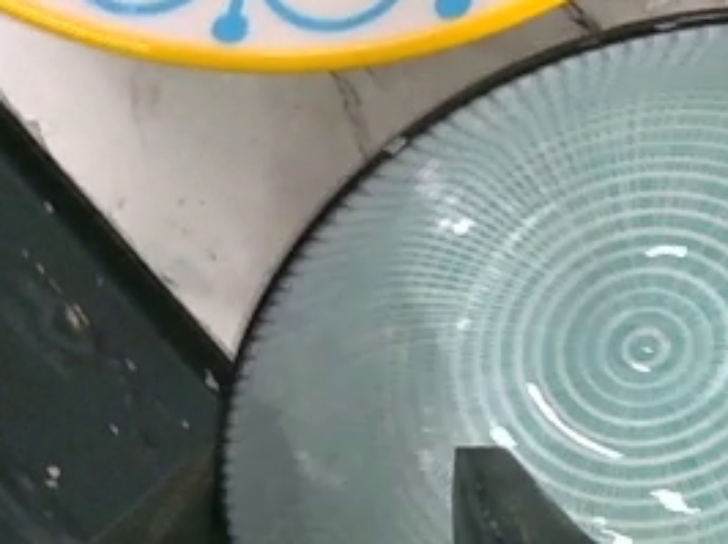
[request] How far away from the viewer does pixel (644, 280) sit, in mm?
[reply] Roughly 155 millimeters.
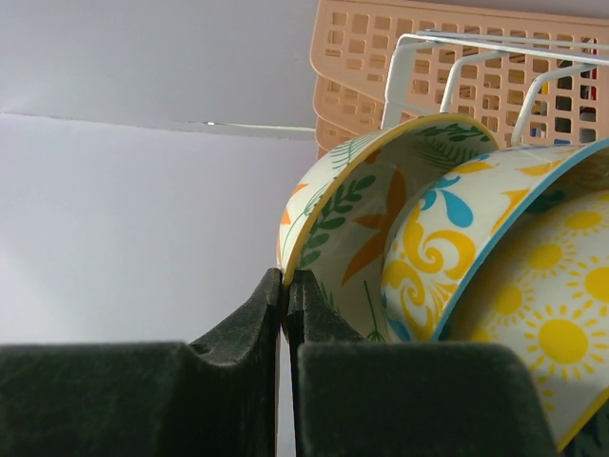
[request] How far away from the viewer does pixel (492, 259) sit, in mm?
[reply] Roughly 109 millimeters.
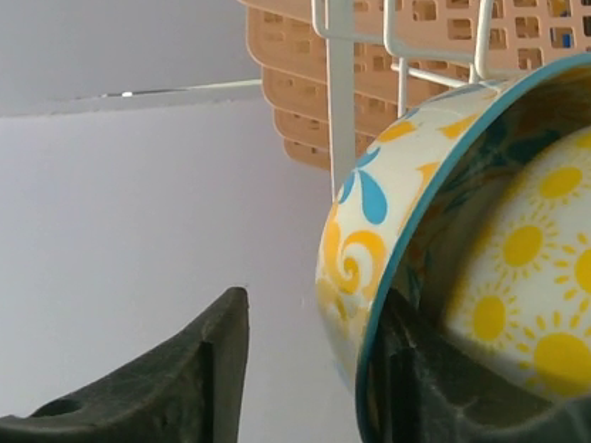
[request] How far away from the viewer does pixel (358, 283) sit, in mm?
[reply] Roughly 118 millimeters.
